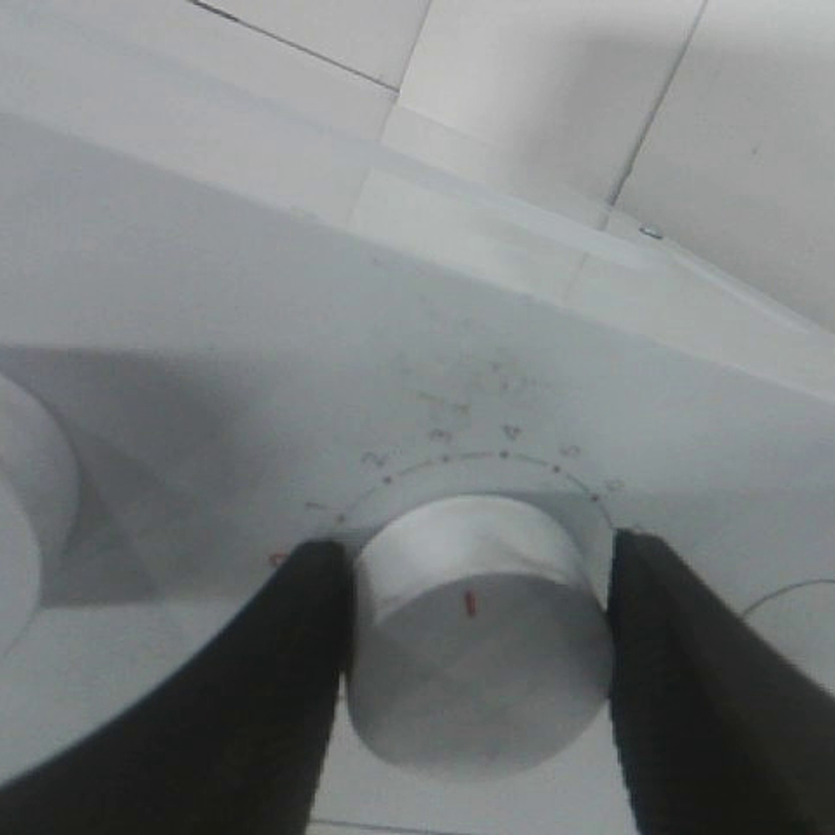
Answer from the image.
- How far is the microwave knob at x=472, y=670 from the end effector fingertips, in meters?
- 0.010 m
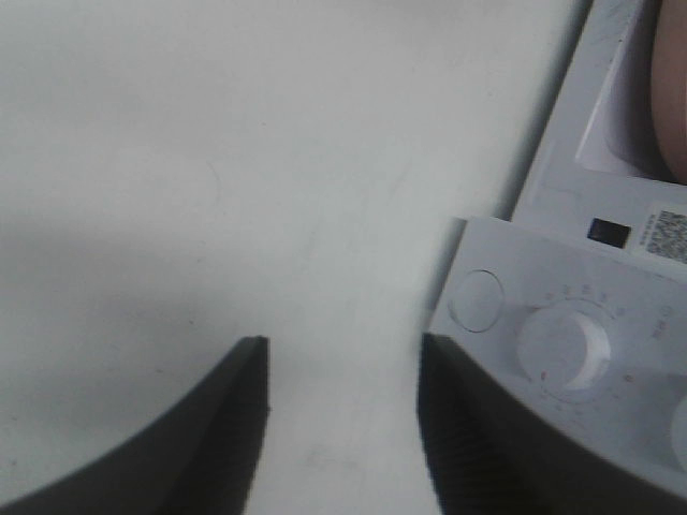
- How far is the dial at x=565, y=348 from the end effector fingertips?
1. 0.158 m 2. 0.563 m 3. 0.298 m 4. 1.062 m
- 1. 0.158 m
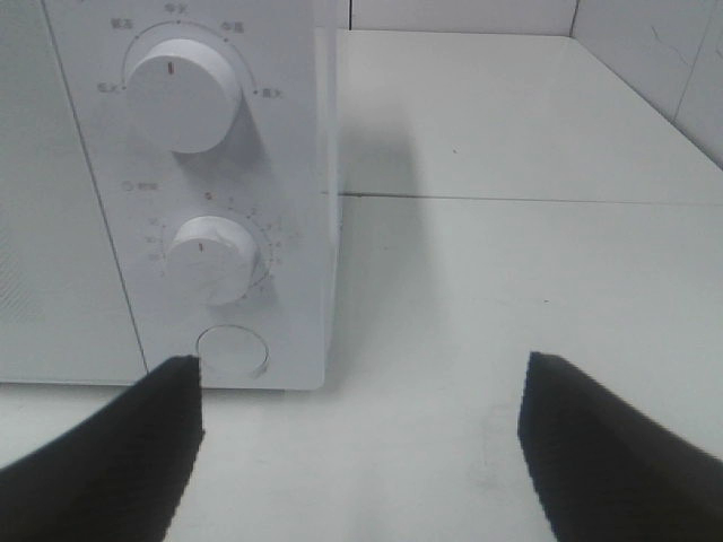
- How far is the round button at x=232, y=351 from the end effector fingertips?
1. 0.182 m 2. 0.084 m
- 1. 0.182 m
